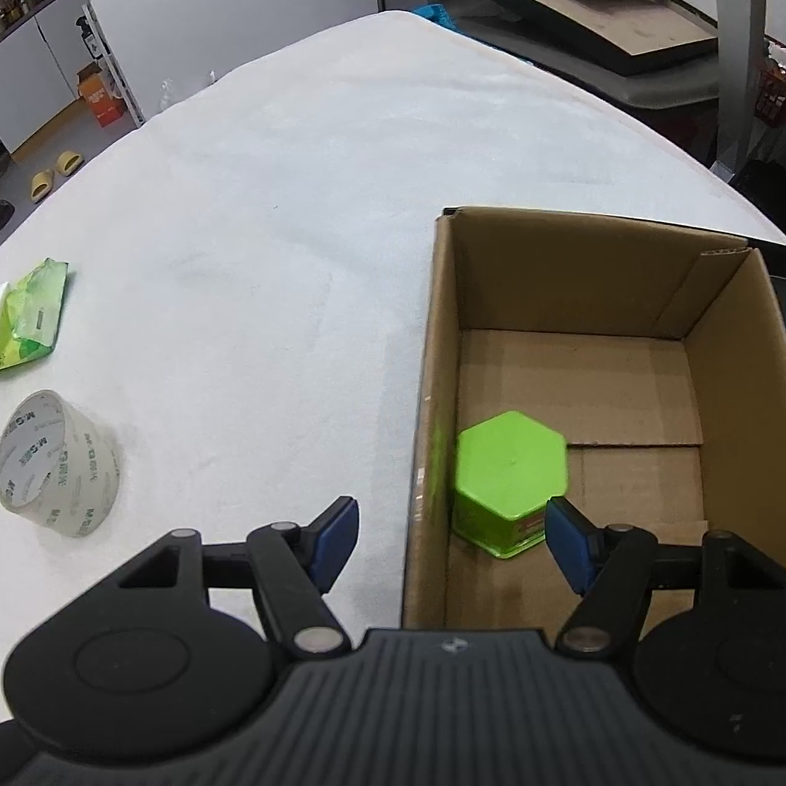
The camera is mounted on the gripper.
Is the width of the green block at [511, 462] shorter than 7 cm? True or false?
true
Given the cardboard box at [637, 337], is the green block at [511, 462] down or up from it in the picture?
down
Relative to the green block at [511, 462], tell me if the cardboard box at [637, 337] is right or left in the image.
right
